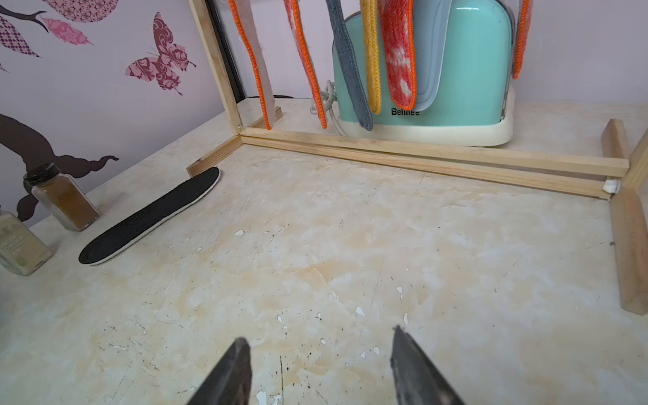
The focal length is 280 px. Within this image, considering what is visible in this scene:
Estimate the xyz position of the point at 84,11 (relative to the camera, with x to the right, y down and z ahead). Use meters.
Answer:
(-0.512, -0.381, 0.573)

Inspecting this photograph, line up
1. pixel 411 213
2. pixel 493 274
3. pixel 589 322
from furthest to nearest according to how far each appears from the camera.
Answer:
pixel 411 213, pixel 493 274, pixel 589 322

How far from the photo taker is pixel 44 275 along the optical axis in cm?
40.2

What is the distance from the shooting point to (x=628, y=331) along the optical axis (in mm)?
209

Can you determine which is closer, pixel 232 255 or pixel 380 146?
pixel 232 255

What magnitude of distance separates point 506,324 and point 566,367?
0.040 meters

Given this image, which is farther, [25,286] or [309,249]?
[25,286]

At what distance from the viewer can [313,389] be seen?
22.4 cm

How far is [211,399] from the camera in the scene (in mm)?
69

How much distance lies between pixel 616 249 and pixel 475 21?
0.866ft

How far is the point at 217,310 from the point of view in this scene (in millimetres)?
297

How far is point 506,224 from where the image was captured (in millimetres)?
302

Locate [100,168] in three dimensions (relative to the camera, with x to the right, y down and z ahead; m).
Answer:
(-0.536, -0.077, 0.658)

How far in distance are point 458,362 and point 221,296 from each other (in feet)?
0.771

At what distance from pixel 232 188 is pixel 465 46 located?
1.289ft

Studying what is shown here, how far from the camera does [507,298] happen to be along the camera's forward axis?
0.801 feet

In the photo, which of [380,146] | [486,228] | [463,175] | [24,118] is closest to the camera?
[486,228]

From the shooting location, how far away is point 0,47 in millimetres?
492

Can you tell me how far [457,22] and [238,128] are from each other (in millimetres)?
429

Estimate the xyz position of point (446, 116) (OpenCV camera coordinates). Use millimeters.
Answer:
(176, -116, 399)

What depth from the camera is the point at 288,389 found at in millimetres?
227

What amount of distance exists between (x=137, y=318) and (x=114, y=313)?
0.114 feet

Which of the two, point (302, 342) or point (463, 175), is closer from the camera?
point (302, 342)
